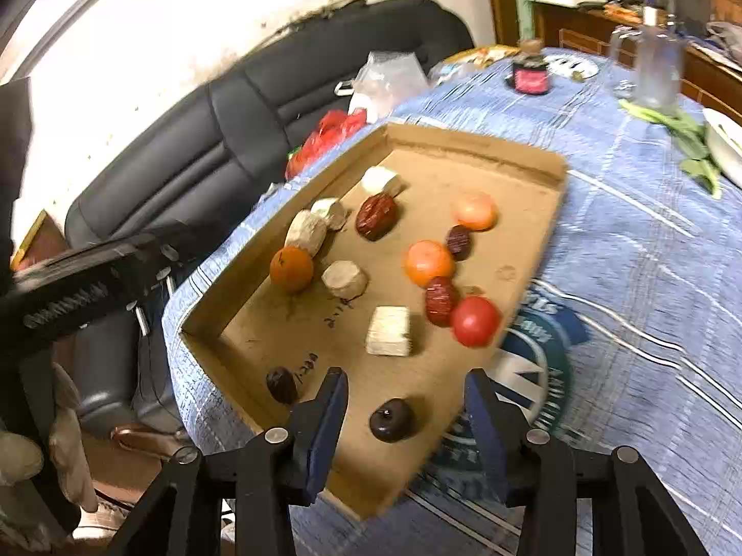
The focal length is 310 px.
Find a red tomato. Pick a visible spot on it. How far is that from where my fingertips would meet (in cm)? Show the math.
Where the fingertips would meet: at (406, 379), depth ≈ 12.9 cm
Red tomato: at (476, 322), depth ≈ 18.0 cm
Ahead = object depth - fingertip depth = 18.0 - 12.9 = 5.1 cm
Right of the fingertips ≈ 4.1 cm
Down from the fingertips ≈ -1.9 cm
Straight-line distance = √(ahead² + right² + down²) = √(5.1² + 4.1² + (-1.9)²) = 6.8 cm
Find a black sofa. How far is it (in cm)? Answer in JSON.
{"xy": [205, 110], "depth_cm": 74.5}
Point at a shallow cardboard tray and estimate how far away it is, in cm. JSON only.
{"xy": [542, 182], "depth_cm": 25.8}
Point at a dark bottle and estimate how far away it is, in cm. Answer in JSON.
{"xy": [532, 72], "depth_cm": 33.9}
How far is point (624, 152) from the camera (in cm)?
26.8
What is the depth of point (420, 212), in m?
0.27
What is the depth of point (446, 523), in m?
0.14
